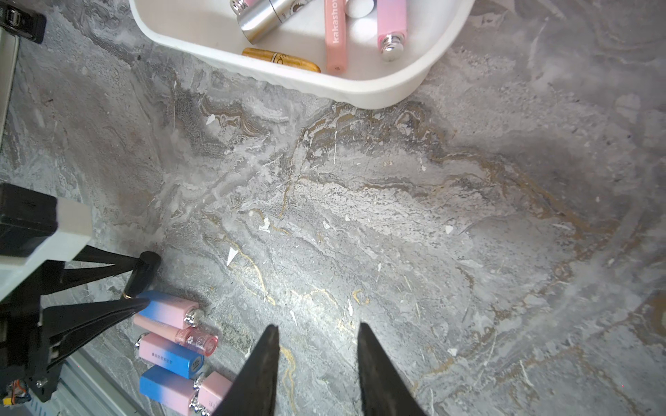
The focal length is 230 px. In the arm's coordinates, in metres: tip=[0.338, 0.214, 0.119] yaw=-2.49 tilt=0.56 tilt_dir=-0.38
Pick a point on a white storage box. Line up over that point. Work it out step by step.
White storage box: pixel (195, 26)
Spot straight below the gripper: (360, 270)
Error right in the picture ≈ -0.152 m
Error up in the picture ≈ 0.209 m
Picture right, in the arm's axes = (cos(yaw), sin(yaw)) = (cos(-2.49), sin(-2.49)) = (-0.795, -0.606)
Picture up, in the arm's axes = (-sin(yaw), cos(yaw)) = (0.606, -0.795)
Move = error right · picture right + error up · picture up = -0.152 · (-0.795, -0.606) + 0.209 · (0.606, -0.795) = (0.247, -0.074) m
Goal = tip + move = (0.338, 0.214) + (0.247, -0.074) = (0.585, 0.140) m
Length of the move = √(0.247² + (-0.074)²) = 0.258 m
Lined up already (within 0.02 m)? 0.258 ≥ 0.02, so no
